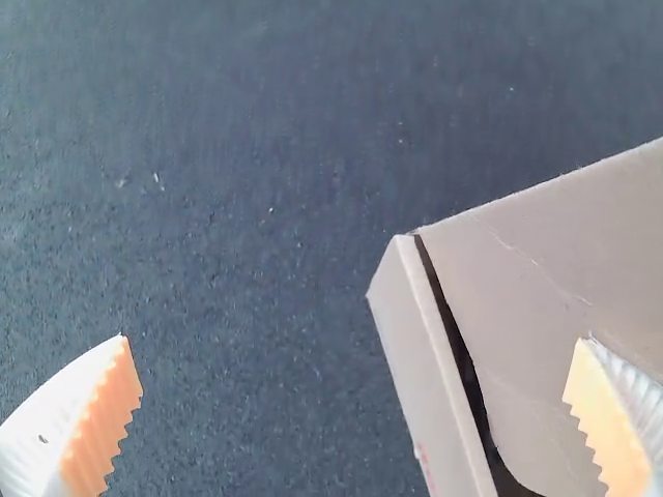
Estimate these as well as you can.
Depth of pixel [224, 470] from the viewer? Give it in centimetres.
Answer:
Its depth is about 23.5cm.
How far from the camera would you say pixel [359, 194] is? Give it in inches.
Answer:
Maybe 11.0in.
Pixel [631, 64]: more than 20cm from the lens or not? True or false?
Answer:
true
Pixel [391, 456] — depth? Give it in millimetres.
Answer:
Approximately 246mm.
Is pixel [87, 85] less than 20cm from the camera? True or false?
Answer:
false
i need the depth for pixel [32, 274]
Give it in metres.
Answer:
The depth is 0.248m.
